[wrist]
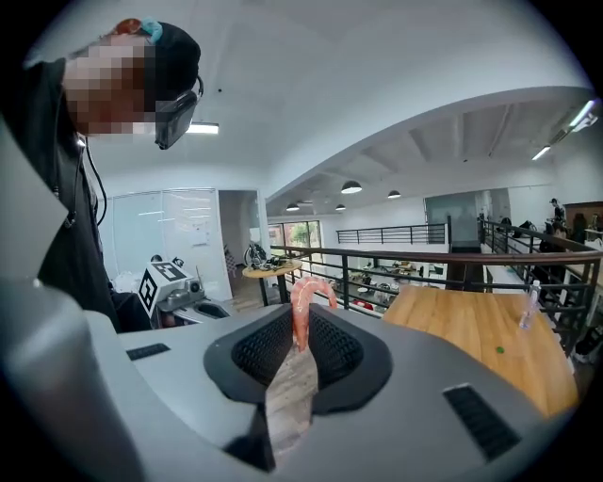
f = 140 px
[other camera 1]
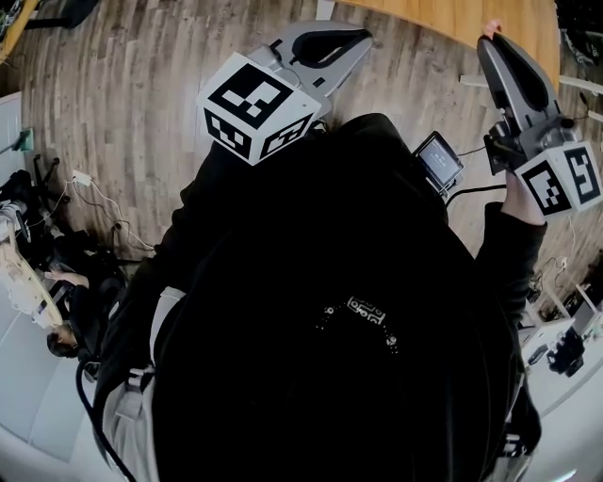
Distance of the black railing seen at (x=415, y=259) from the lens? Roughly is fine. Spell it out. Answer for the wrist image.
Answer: Ninety-six centimetres
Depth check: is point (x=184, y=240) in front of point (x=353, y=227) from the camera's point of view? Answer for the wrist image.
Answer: Yes
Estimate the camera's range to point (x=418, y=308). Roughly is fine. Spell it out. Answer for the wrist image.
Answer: Sixty-four centimetres
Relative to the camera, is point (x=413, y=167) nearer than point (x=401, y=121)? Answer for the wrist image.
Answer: No
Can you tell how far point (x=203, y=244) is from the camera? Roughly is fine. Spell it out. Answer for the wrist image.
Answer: Two hundred thirty-one centimetres
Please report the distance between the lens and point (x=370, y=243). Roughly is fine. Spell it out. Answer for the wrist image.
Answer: Six hundred fifty-seven centimetres
